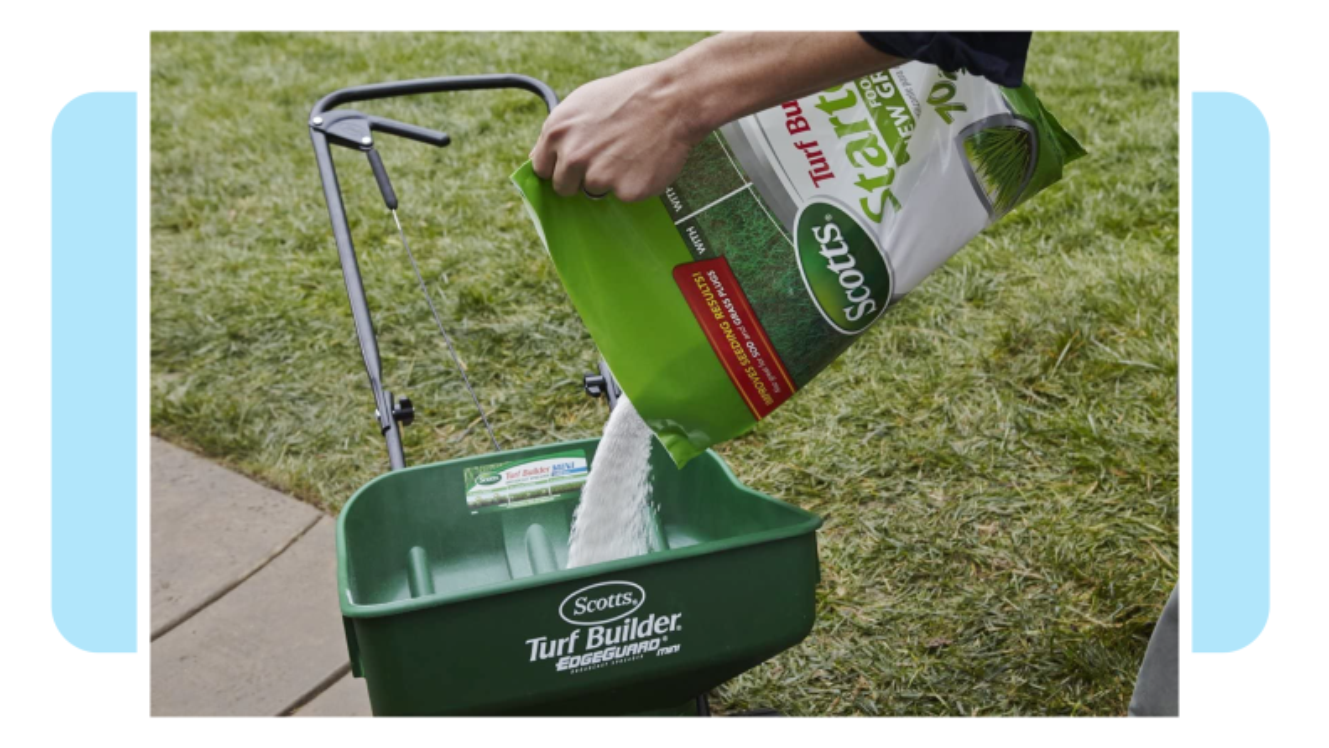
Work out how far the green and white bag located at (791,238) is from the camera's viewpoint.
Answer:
1905 mm
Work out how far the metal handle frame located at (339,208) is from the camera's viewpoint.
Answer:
2314 mm
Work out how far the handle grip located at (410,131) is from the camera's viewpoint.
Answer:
2295 mm
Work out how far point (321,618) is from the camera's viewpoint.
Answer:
2660 mm
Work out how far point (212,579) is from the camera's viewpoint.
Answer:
2750 mm
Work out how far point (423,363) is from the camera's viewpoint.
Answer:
3290 mm
